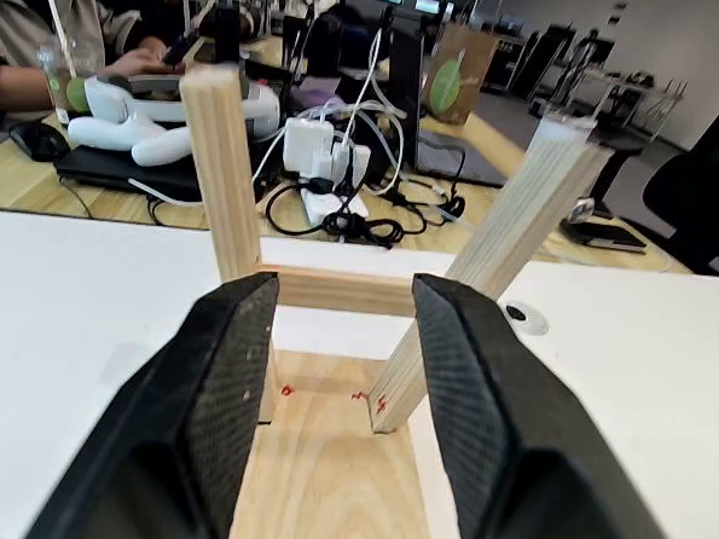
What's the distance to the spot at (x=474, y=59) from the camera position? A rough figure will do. 118 cm
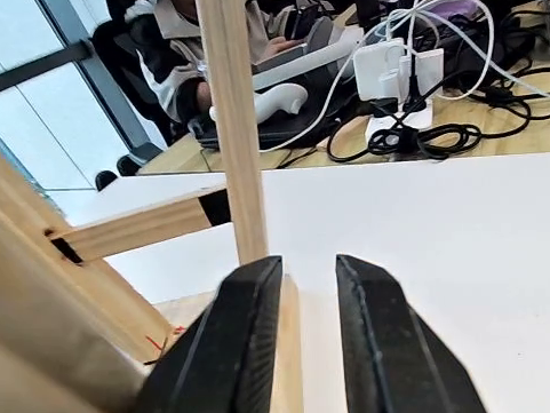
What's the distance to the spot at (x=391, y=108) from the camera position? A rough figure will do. 53 cm
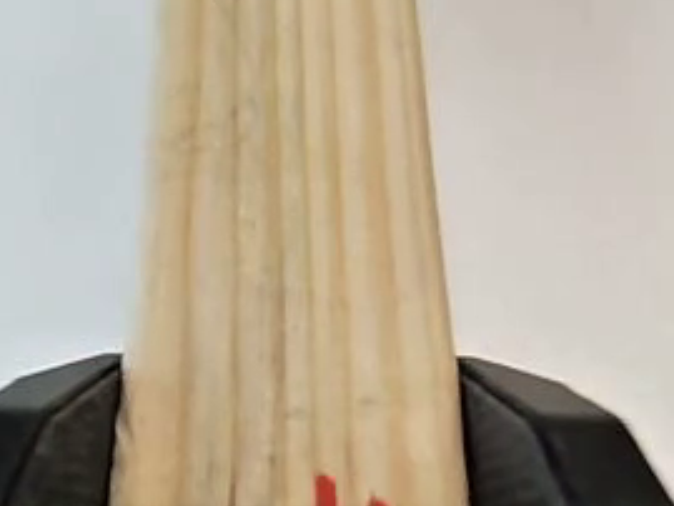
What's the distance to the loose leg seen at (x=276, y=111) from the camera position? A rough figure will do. 10 cm
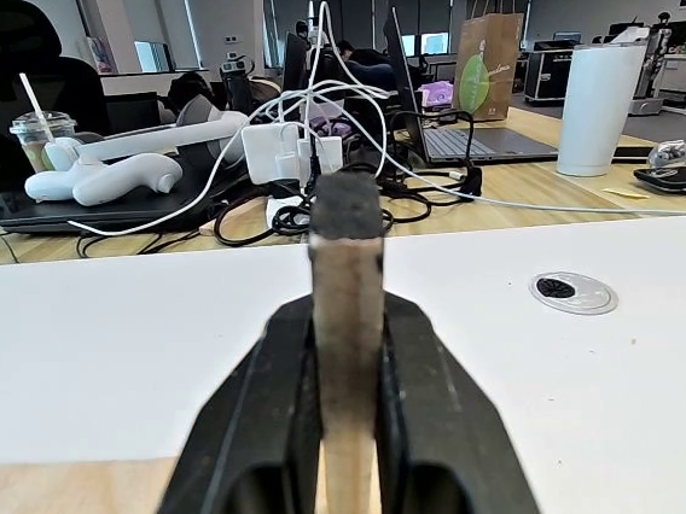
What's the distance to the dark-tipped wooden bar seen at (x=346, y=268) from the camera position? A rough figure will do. 6 cm
